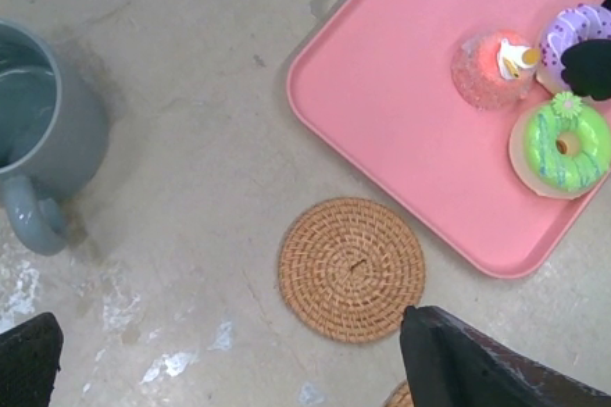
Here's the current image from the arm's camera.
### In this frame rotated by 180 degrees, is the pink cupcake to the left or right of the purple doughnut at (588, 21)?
right

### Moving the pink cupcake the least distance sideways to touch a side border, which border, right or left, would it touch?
right

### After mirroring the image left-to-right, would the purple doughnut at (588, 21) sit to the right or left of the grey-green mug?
left

